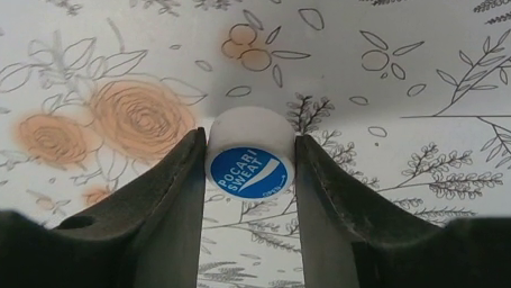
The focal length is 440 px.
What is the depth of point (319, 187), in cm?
9.6
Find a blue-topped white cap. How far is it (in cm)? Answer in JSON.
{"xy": [249, 150], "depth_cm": 13.3}
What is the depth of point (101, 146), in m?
0.173
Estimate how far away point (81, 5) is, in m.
0.137
